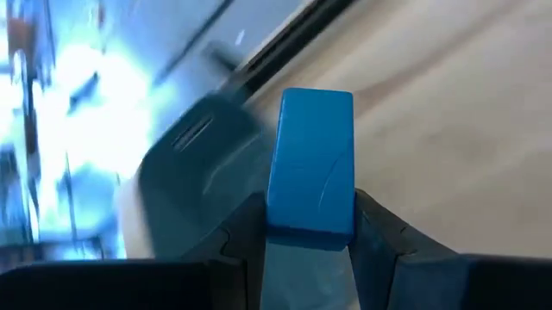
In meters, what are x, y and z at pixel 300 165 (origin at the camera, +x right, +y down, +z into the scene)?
(0.008, 0.003, 0.100)

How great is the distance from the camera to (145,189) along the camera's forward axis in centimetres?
26.5

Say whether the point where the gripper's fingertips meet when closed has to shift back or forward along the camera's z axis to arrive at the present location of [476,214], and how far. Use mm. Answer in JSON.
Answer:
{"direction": "forward", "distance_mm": 79}

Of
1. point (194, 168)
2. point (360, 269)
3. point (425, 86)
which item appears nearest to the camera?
point (360, 269)

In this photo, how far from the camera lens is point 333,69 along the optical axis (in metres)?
0.262

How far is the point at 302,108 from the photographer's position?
111 millimetres

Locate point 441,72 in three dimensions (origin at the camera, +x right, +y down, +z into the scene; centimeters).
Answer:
(12.5, -6.5, 21.2)

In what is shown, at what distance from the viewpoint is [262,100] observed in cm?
30.3

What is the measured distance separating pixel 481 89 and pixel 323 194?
175 mm

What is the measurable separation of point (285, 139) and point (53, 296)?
0.081 m

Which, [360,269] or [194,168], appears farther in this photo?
[194,168]

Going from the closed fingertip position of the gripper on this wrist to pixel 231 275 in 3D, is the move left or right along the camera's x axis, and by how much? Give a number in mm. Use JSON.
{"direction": "left", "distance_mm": 19}

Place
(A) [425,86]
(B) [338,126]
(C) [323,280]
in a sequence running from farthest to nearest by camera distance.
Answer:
(C) [323,280] > (A) [425,86] > (B) [338,126]

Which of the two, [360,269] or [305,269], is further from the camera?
[305,269]

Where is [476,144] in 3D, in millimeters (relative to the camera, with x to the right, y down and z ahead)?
(139, -9, 194)

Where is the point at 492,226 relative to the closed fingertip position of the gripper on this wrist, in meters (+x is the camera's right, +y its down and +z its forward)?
(0.132, 0.027, 0.074)

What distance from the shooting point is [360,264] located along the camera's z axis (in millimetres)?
82

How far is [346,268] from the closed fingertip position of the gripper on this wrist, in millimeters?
148

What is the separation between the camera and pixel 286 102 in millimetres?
113

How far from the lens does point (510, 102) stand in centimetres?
18.7

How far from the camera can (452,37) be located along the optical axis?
0.211 m

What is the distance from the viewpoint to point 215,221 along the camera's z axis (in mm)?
298

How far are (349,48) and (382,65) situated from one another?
37mm

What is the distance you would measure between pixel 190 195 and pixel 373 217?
0.243 metres

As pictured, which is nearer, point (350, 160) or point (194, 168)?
point (350, 160)

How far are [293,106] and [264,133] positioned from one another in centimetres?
18.1

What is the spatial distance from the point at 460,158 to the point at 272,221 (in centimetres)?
17.1
